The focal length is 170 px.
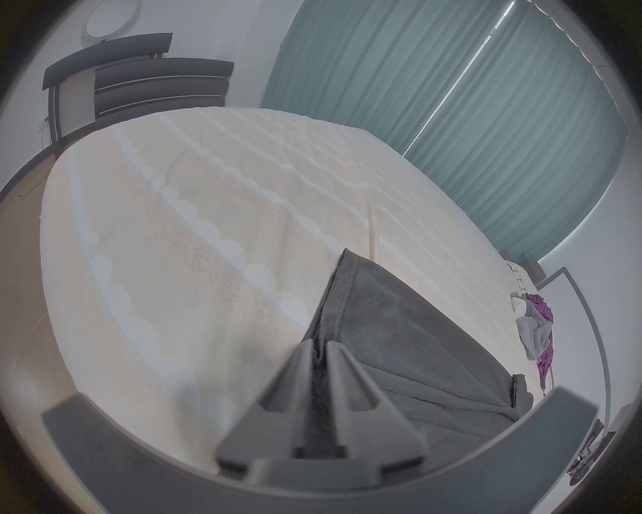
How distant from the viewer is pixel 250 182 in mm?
172

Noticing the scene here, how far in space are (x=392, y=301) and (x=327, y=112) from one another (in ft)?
6.103

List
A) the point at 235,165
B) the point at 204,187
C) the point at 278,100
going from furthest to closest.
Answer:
the point at 278,100, the point at 235,165, the point at 204,187

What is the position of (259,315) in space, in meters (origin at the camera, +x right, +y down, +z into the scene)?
(-0.038, 0.037, 0.102)

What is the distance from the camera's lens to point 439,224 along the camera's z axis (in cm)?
39.6

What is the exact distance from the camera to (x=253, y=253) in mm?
124

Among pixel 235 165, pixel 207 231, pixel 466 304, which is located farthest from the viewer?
pixel 466 304

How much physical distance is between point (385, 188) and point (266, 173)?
256 mm

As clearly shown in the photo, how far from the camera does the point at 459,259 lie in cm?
33.1

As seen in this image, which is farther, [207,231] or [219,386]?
[207,231]

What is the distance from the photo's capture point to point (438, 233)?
1.141 ft

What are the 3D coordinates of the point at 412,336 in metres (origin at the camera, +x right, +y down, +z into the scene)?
(0.081, 0.070, 0.134)

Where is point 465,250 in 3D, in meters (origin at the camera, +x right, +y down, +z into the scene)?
(0.408, -0.018, 0.399)

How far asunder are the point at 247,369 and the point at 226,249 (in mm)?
81

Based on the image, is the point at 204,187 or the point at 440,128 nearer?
the point at 204,187

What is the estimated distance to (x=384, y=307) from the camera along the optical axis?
13.7 centimetres

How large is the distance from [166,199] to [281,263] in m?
0.117

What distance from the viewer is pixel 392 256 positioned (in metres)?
0.201

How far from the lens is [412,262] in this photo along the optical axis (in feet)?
0.707

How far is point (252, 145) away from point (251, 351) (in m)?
0.277

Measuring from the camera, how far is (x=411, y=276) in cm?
19.7

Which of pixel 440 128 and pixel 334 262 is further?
pixel 440 128

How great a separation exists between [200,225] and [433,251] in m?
0.332
